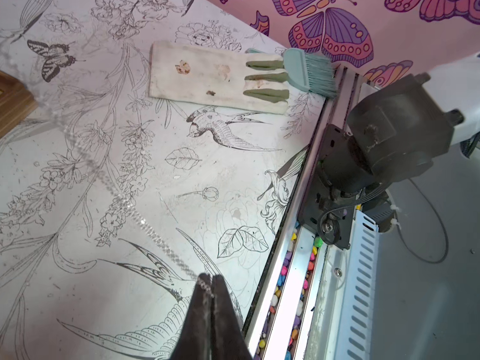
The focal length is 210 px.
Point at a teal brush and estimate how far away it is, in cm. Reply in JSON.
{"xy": [310, 68], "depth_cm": 46.1}
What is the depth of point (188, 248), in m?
0.250
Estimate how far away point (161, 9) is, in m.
0.468
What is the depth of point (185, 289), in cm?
23.0
